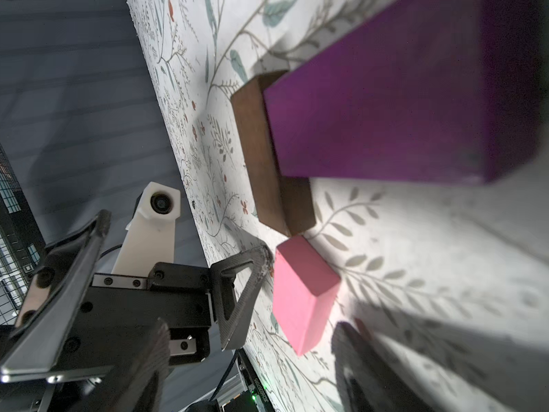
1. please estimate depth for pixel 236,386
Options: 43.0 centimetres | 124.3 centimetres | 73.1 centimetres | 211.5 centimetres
43.0 centimetres
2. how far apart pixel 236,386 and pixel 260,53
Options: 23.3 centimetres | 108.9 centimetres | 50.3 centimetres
50.3 centimetres
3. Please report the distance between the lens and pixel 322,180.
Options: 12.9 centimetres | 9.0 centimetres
9.0 centimetres
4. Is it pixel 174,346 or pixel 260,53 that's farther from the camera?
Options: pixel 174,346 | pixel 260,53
pixel 174,346
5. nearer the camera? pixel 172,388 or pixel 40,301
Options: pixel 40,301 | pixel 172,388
pixel 40,301
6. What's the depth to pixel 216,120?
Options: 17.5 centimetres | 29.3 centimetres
17.5 centimetres
